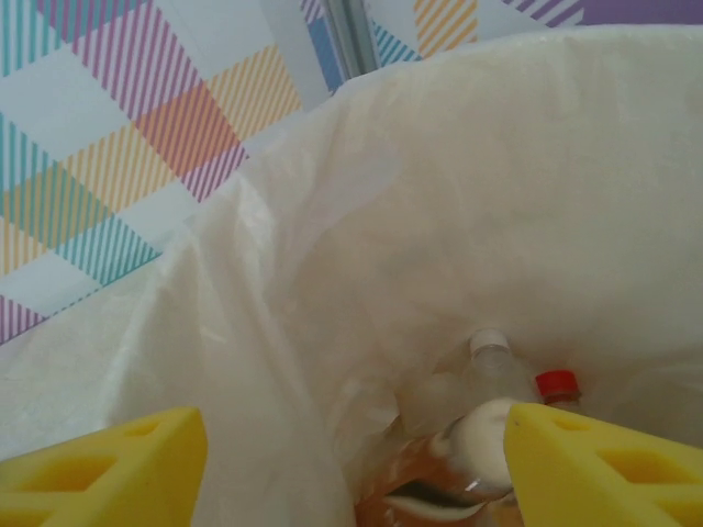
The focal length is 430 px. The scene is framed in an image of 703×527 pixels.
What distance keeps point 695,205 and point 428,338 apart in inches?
6.49

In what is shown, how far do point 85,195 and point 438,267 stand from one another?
43.1 centimetres

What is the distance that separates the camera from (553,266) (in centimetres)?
23.7

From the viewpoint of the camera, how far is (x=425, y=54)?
0.38 meters

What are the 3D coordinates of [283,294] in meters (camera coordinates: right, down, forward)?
(-0.026, 0.013, 0.183)

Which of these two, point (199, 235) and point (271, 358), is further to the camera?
point (271, 358)

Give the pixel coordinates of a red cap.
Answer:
(557,384)

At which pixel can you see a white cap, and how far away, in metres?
(489, 343), 0.290 metres

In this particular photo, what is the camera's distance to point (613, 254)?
0.712ft

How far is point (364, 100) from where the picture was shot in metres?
0.17

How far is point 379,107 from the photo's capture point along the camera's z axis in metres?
0.17

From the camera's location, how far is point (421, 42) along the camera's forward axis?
14.78 inches

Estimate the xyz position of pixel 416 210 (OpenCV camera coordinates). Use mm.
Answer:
(35, -27, 216)

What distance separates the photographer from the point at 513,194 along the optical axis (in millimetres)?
211

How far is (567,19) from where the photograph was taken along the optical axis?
8.73 inches

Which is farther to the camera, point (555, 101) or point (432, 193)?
point (432, 193)

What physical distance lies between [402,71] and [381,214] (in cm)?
6.8

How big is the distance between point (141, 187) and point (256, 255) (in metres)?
0.41

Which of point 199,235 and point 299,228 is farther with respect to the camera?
point 299,228

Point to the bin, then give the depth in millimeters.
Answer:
(493, 165), 199 millimeters
